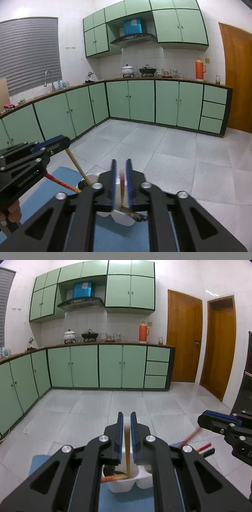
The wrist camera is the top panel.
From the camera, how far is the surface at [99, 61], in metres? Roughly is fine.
Roughly 2.57 m.
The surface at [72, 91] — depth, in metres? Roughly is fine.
Roughly 1.52 m.
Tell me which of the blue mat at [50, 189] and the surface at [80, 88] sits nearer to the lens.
The blue mat at [50, 189].
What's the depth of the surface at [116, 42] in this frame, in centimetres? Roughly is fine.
Roughly 177 cm.
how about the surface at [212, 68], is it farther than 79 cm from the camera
Yes.
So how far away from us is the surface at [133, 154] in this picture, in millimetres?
Roughly 1352 mm.
